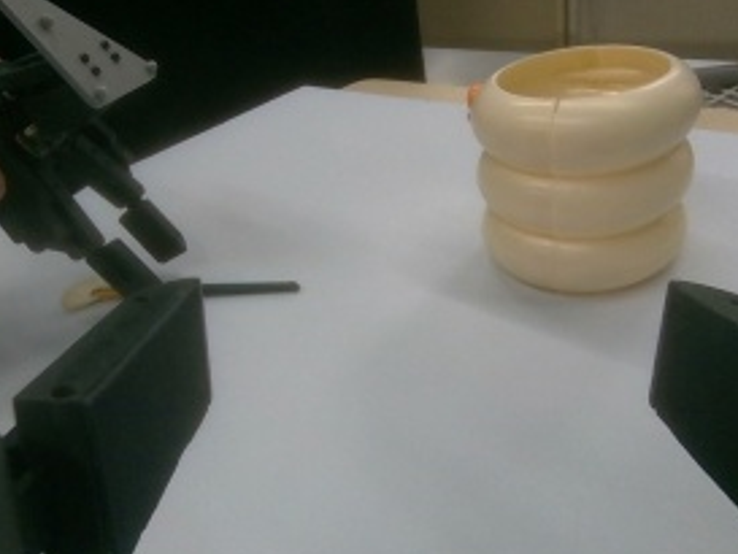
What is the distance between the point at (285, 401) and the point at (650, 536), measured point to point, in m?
Measured point to point, the point at (285, 401) and the point at (650, 536) are 0.157 m apart.
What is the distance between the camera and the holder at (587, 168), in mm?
From where the picture was taken, the holder at (587, 168) is about 249 mm away.
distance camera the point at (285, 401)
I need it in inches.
In camera coordinates, the point at (285, 401) has a depth of 10.8 in.
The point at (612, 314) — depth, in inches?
Along the camera's viewing axis, the point at (612, 314) is 10.9 in out.
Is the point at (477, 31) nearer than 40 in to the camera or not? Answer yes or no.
No
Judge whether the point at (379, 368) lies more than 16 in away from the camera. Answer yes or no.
No
